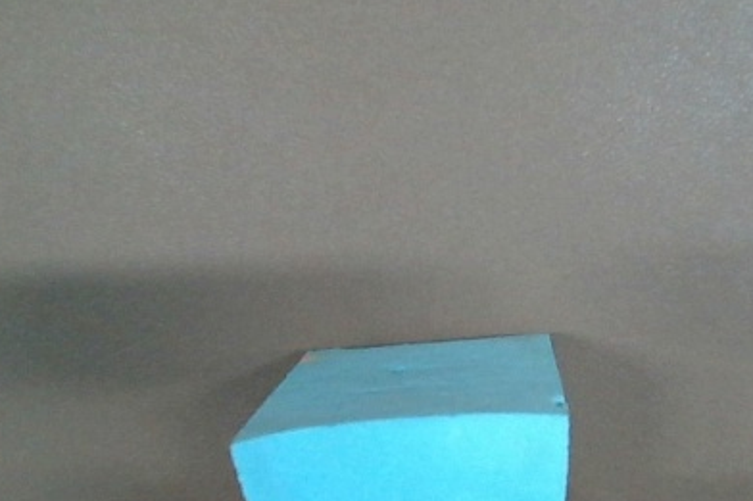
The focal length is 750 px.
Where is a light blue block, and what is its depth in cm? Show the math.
Pixel: (421, 453)
Edge pixels: (237, 468), (567, 443)
Apparent size = sqrt((567 - 237)**2 + (468 - 443)**2) = 331 px
True size ~ 5.9 cm
Distance from the camera = focal length * true size / apparent size = 750 * 5.9 / 331 = 13.4 cm
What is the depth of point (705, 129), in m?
0.189
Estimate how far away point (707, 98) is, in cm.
18.8
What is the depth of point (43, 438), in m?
0.206
